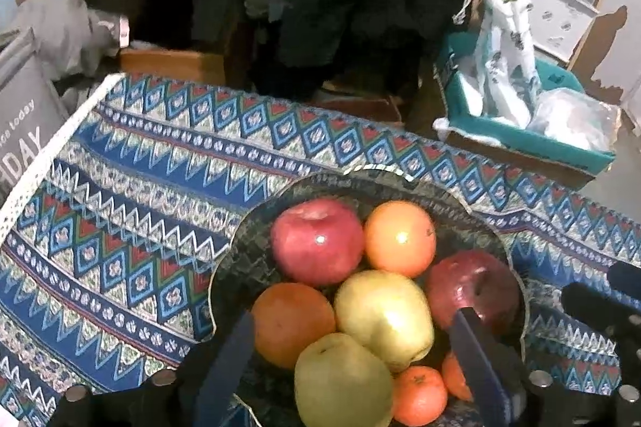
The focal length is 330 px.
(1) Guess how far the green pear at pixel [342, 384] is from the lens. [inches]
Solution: 6.9
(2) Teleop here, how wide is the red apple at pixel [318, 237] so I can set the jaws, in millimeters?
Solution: 69
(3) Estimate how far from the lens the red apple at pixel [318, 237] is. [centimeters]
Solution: 23.5
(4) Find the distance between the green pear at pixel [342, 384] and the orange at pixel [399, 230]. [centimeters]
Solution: 12.7
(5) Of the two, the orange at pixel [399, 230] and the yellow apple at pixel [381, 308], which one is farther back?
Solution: orange
